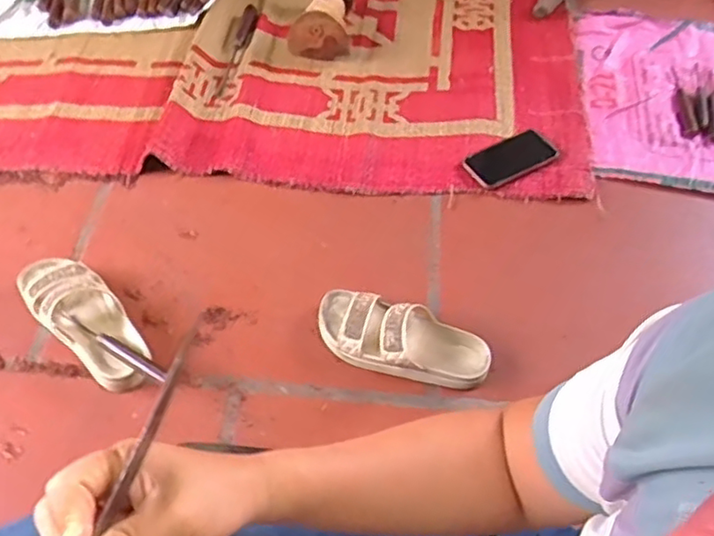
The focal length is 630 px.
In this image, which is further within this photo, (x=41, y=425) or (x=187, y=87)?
(x=187, y=87)

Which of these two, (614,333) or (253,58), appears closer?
(614,333)

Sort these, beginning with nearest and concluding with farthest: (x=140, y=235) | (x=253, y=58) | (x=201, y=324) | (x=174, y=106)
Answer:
(x=201, y=324), (x=140, y=235), (x=174, y=106), (x=253, y=58)

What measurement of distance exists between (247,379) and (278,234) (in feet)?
0.75

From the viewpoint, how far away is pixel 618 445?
0.30 m

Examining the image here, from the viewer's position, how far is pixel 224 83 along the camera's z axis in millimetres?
1130

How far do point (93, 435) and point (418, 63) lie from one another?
83.6 centimetres

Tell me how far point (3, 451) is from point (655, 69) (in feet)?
3.83

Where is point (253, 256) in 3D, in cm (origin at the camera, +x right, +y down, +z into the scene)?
(-14.8, -1.6, 90.5)

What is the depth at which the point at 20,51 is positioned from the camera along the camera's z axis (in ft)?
3.75

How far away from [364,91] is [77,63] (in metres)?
0.52

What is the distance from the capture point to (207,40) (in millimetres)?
1183

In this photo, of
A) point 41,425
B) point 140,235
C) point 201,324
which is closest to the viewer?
point 41,425

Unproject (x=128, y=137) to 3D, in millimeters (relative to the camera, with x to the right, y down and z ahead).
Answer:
(-371, -212, 1023)

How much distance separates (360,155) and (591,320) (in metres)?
0.43

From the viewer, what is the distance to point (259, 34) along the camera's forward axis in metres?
1.20

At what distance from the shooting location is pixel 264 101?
1.10 m

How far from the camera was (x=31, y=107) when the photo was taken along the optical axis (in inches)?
42.11

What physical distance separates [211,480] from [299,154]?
29.44 inches

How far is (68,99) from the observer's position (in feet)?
3.63

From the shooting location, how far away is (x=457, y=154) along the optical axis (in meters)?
1.03

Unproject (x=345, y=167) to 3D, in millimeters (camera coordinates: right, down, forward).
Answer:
(-18, -161, 1008)

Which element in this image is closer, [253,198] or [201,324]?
[201,324]
